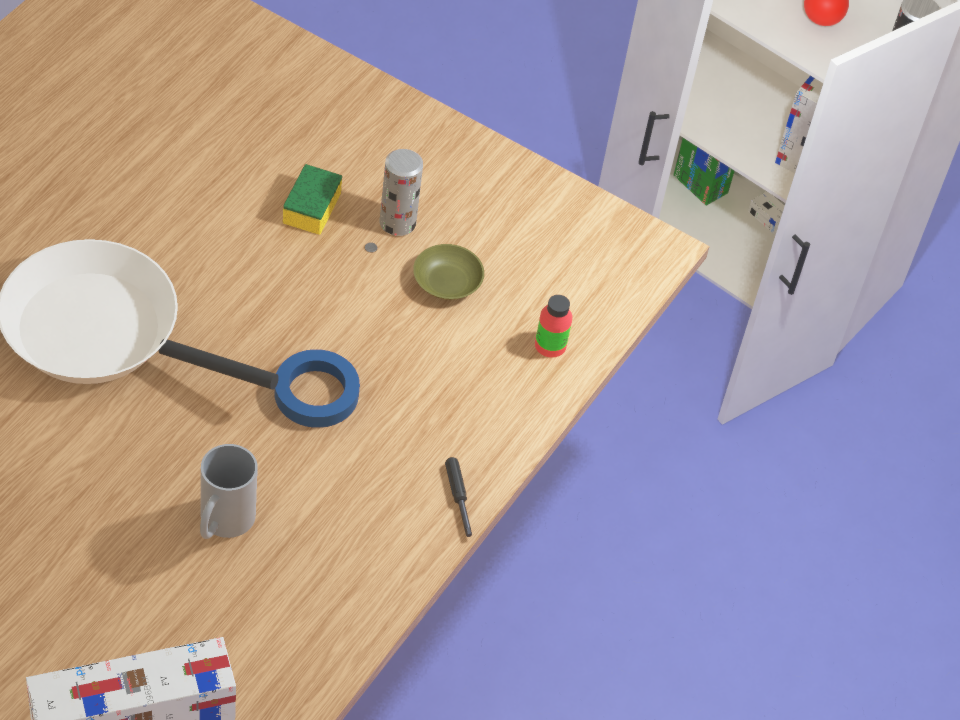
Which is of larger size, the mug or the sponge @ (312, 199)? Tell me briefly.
The mug wins.

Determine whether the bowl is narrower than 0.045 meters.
no

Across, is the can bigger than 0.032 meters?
yes

